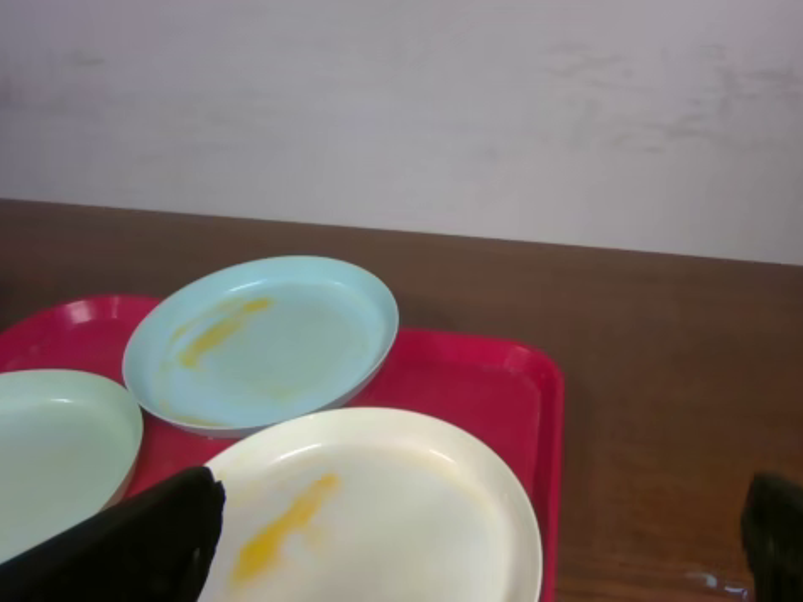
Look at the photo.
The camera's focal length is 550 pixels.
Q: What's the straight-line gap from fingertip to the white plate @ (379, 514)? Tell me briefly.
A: 21.6 cm from the fingertips.
